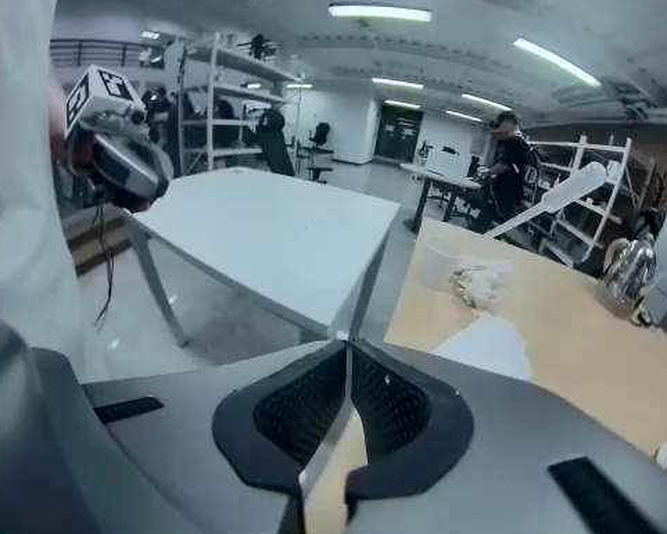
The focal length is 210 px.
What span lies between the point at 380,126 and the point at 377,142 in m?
0.44

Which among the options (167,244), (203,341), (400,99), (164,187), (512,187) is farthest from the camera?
(400,99)

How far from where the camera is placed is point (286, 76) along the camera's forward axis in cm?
252.7

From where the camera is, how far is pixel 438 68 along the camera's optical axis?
291.7cm

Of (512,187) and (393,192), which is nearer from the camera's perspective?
(512,187)

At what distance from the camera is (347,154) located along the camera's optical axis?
529.0 cm

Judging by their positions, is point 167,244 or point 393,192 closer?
point 167,244

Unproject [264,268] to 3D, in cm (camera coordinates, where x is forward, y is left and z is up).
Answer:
(31.9, 10.7, -0.3)

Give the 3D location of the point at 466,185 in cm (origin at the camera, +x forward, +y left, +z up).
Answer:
(169.7, -128.8, 76.8)

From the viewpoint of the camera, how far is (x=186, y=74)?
5.280 feet

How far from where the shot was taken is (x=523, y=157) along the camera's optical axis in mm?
1278

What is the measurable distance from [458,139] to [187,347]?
6.54 metres

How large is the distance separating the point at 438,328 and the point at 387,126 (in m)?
6.17

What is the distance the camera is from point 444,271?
12.21 inches

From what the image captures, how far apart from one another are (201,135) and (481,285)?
3.21m

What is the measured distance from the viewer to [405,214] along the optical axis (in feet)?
9.61

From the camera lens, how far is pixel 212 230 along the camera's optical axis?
389mm

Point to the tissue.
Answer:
(494, 344)
